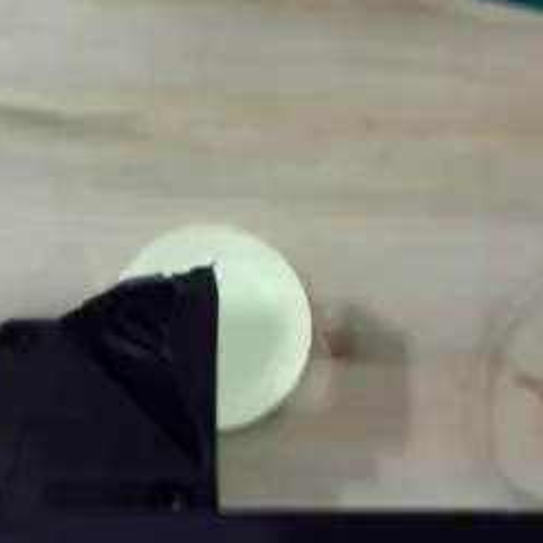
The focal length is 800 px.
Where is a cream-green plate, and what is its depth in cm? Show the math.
Pixel: (237, 321)
Opposite edges: (174, 227), (288, 399)
Span in the image = √((288 − 174)² + (399 − 227)²) = 206 px
Actual span ≈ 11.7 cm
Depth = focal length × actual span / span in the image = 800 × 11.7 / 206 = 45.4 cm
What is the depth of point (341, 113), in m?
0.496
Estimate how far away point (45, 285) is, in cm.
45.2
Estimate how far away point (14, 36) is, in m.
0.478
